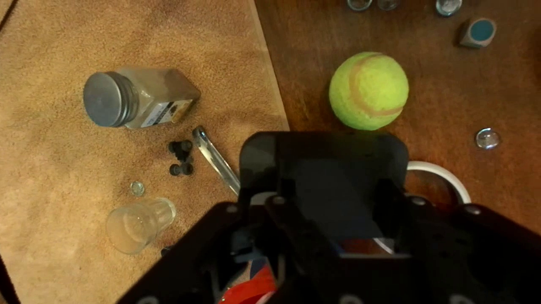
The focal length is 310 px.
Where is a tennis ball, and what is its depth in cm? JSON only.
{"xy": [369, 88], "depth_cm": 23.8}
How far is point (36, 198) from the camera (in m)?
0.429
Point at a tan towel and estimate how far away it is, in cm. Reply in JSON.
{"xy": [72, 161], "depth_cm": 39.9}
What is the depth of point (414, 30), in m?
0.273
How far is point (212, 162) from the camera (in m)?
0.335
